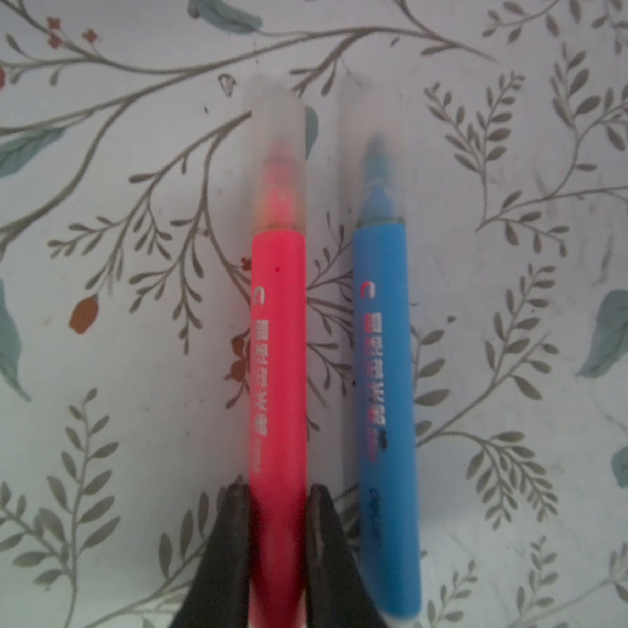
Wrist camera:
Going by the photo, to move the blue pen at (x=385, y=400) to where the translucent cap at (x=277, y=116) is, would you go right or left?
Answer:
left
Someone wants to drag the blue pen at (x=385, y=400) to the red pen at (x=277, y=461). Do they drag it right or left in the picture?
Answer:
left
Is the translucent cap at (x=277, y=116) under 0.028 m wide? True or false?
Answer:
true
